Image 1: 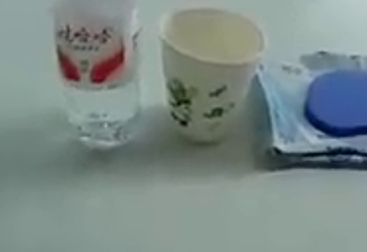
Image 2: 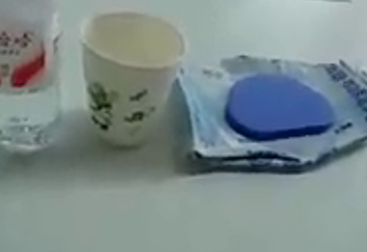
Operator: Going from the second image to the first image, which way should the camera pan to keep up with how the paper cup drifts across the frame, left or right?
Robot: right
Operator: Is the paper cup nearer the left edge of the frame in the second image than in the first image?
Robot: yes
